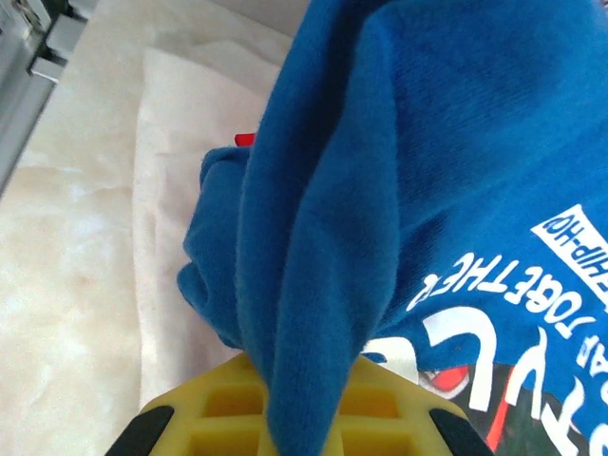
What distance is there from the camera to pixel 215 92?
0.201m

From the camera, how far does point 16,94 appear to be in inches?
8.14

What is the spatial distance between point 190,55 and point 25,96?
0.308 feet

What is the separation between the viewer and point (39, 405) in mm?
171

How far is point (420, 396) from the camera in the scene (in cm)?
6.7

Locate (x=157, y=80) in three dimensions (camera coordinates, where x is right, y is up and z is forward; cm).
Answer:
(-7.7, 8.3, 20.4)

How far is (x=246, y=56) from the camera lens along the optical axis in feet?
0.716

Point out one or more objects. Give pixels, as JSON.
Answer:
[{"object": "blue t-shirt", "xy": [380, 190]}]

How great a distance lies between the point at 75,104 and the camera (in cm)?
19.5

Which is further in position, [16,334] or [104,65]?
[104,65]

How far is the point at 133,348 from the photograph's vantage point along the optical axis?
185 millimetres

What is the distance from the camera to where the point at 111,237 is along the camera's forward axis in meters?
0.190

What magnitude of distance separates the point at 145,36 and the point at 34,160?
0.091 meters

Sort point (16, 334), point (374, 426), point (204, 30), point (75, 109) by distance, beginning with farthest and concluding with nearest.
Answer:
point (204, 30) → point (75, 109) → point (16, 334) → point (374, 426)

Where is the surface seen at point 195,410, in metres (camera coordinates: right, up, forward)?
(-0.017, -0.030, 0.063)

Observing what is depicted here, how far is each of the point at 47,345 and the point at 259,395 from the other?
154mm

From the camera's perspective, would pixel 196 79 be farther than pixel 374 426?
Yes

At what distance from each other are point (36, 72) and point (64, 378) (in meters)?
0.167
